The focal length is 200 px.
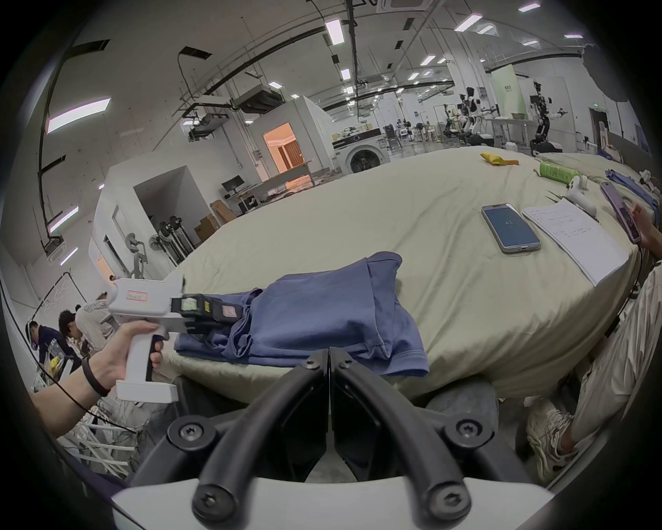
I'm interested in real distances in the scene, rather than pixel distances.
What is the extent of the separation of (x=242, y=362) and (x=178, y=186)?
22.272 feet

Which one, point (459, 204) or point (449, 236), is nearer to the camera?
point (449, 236)

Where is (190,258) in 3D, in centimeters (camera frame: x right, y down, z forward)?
(-80.6, -3.8, 94.0)

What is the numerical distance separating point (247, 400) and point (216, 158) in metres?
7.366

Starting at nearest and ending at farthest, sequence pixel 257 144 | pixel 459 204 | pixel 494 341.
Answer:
pixel 494 341 → pixel 459 204 → pixel 257 144

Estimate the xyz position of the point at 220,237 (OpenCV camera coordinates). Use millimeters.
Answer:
(-654, -164, 1037)

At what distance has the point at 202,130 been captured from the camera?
4.491 meters

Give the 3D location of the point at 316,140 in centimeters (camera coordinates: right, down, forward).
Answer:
(-54.3, -442.4, 603.6)

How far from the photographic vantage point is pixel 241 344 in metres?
0.258

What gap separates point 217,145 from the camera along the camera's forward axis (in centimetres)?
533.5

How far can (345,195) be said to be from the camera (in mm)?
733

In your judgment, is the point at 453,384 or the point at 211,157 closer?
the point at 453,384

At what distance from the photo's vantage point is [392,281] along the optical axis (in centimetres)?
23.7

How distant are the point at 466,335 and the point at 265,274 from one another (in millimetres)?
400

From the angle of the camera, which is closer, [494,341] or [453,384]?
[494,341]

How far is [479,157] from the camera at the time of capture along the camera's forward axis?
61.6 cm

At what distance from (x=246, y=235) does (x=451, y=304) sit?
817 mm

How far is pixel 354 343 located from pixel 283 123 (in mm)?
7781

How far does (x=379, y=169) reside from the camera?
93.4 cm

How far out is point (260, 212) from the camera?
1155 millimetres

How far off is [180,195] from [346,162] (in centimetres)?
563.9

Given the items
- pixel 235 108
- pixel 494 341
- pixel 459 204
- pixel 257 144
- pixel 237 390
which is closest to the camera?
pixel 494 341

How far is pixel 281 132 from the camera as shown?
6.089m
